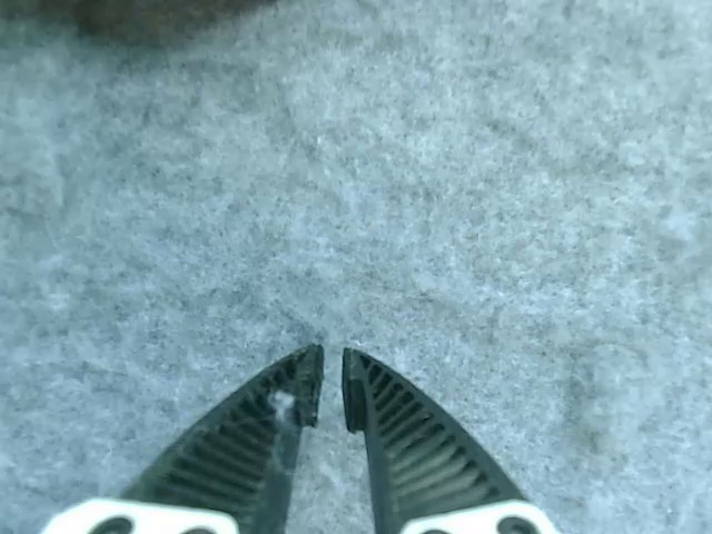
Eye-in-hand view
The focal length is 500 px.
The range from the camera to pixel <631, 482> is 13.4 cm.
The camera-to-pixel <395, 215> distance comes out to 13.8 cm.
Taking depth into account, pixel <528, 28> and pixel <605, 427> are 11.5 cm apart.
